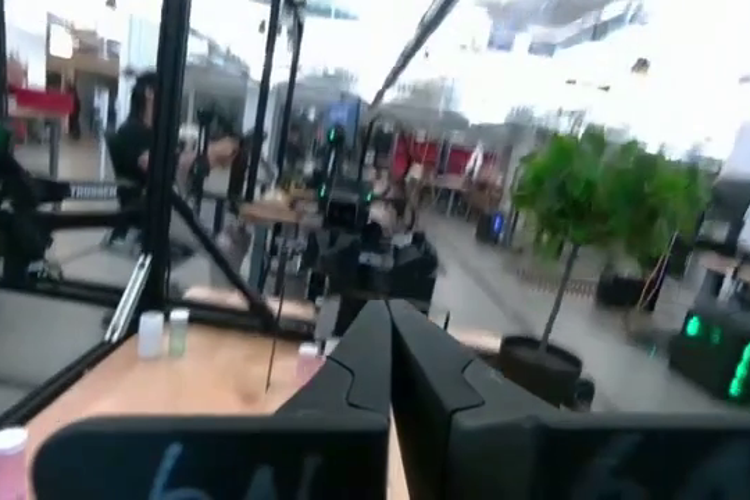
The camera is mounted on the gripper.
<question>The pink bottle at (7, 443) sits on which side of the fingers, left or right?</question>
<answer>Left</answer>
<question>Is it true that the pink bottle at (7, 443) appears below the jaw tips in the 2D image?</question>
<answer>Yes</answer>
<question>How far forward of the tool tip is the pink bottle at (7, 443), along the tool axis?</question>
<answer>20.1 cm</answer>
